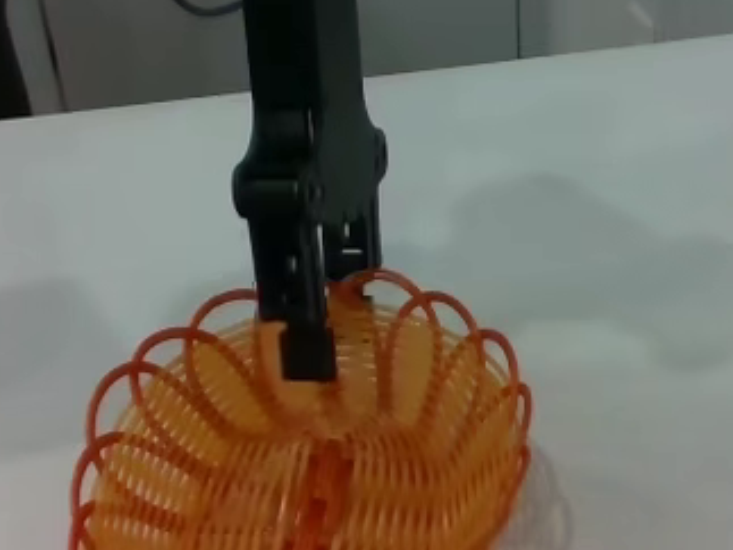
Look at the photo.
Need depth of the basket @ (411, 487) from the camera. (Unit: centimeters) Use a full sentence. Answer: The z-distance from the camera to the basket @ (411, 487) is 44.1 centimeters.
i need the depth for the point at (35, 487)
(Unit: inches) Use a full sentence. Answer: Along the camera's viewing axis, the point at (35, 487) is 19.3 inches out.
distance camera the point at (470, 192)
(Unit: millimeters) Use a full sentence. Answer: The distance from the camera to the point at (470, 192) is 663 millimeters.
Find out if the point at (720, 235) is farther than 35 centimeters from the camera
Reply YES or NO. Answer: YES
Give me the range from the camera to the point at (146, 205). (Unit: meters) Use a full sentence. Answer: The point at (146, 205) sits 0.661 meters from the camera.
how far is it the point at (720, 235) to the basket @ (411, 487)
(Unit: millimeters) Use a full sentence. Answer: Between the point at (720, 235) and the basket @ (411, 487), the distance is 250 millimeters.
